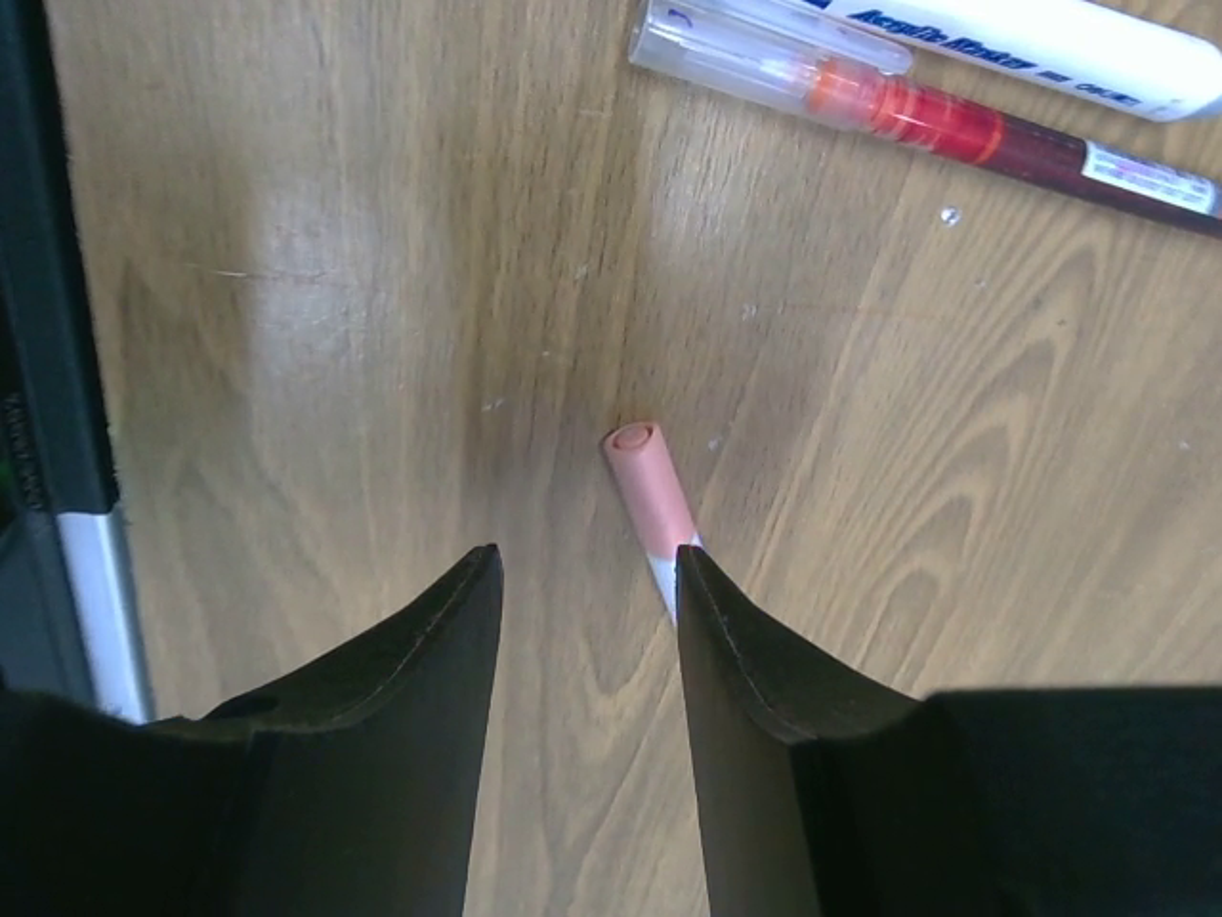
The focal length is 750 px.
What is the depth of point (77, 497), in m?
0.154
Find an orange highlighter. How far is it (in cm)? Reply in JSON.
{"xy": [638, 453], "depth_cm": 15.8}
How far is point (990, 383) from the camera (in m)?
0.167
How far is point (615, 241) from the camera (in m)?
0.140
